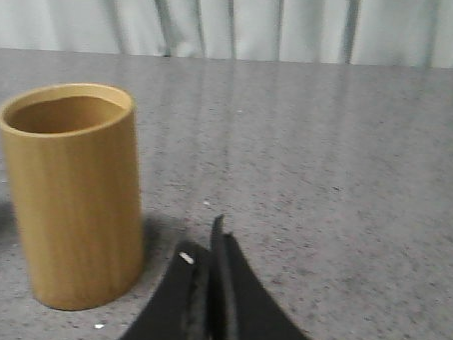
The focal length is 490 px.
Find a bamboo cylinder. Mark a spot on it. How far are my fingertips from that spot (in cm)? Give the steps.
Where the fingertips would meet: pixel (211, 277), depth ≈ 11.7 cm
Bamboo cylinder: pixel (69, 144), depth ≈ 27.0 cm
Ahead = object depth - fingertip depth = 27.0 - 11.7 = 15.3 cm
Right of the fingertips ≈ -7.4 cm
Down from the fingertips ≈ -3.1 cm
Straight-line distance = √(ahead² + right² + down²) = √(15.3² + (-7.4)² + (-3.1)²) = 17.3 cm
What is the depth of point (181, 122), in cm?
58.2
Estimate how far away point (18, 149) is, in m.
0.276
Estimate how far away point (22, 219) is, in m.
0.304
